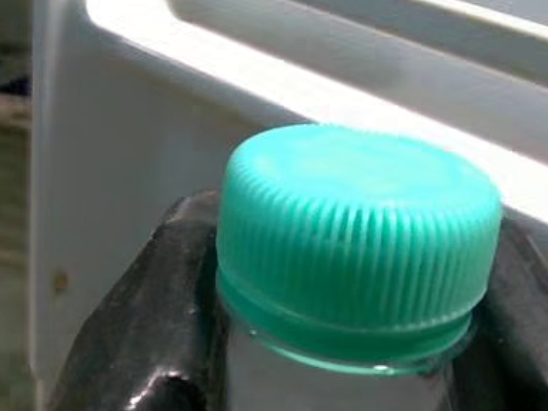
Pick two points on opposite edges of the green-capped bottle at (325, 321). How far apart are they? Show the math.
True size ≈ 2.7 cm
Opposite edges: (231, 321), (470, 321)
Apparent size = 470 - 231 = 239 px
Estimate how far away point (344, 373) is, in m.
0.061
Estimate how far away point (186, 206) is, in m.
0.081
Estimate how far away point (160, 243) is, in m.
0.073
